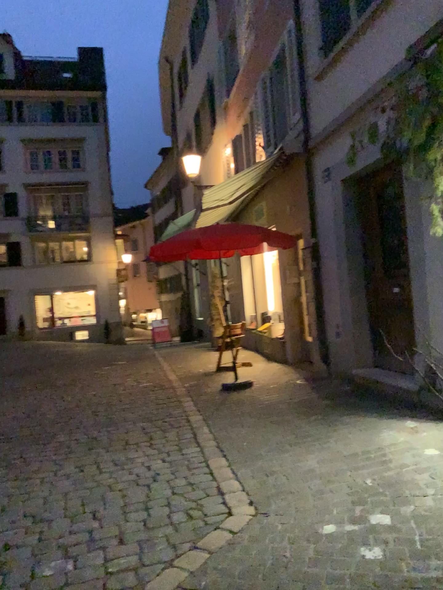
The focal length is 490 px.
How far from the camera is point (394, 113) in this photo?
12.6ft

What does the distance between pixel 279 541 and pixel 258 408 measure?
99.1 inches

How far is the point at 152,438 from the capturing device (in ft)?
14.6

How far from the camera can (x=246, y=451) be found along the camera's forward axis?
12.5 ft

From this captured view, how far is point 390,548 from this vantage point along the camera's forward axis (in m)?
2.30

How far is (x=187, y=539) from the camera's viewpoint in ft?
8.59

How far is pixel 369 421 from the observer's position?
411 centimetres

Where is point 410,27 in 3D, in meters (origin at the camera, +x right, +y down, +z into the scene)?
(1.59, -2.18, 4.10)

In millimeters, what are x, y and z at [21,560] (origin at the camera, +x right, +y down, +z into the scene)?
(-1038, 1413, 2549)

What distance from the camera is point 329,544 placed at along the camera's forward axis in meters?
2.40

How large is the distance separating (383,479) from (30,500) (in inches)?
90.9

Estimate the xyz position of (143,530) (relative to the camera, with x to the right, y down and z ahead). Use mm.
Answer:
(-436, 1362, 2762)

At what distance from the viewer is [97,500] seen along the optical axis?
10.6 ft

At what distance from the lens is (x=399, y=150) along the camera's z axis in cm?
378

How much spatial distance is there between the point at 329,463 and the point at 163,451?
140 centimetres
